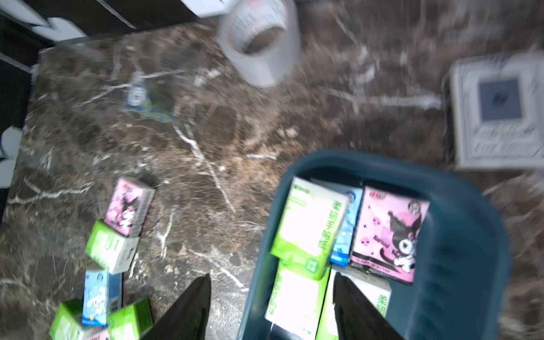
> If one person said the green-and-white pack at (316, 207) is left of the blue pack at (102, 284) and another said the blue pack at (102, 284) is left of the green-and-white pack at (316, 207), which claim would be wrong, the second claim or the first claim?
The first claim
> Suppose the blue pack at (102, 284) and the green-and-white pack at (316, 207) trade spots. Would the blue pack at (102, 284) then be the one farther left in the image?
No
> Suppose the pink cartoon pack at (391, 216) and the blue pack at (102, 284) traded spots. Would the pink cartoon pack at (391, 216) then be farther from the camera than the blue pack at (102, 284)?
Yes
